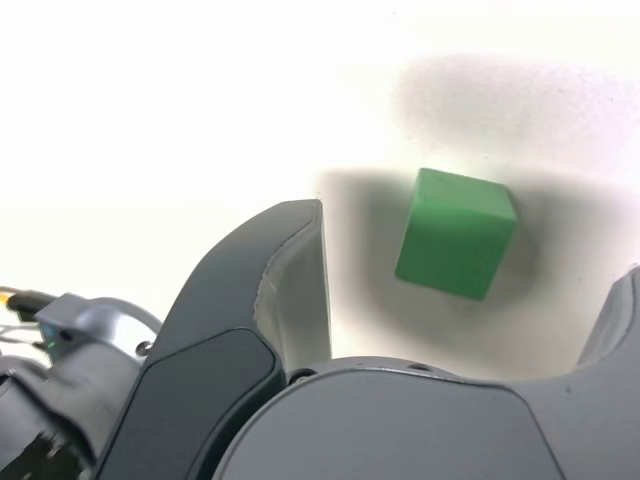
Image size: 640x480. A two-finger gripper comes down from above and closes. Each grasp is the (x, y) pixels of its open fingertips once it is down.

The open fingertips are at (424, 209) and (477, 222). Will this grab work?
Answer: No

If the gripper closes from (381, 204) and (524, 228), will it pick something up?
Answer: Yes

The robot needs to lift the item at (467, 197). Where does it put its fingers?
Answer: [[385, 206], [518, 238]]

